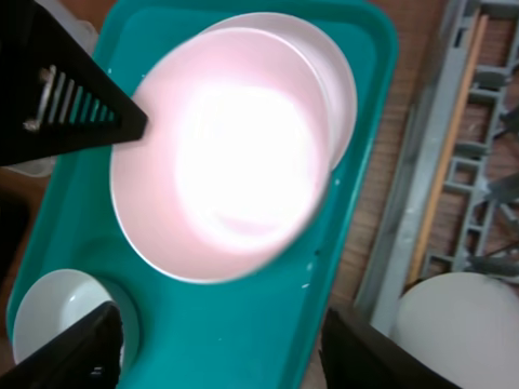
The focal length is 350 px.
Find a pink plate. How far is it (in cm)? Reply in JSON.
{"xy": [220, 177], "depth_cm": 21.4}
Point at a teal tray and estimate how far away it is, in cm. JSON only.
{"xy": [229, 333], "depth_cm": 30.3}
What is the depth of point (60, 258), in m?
0.375
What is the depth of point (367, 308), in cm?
21.8
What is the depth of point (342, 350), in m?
0.081
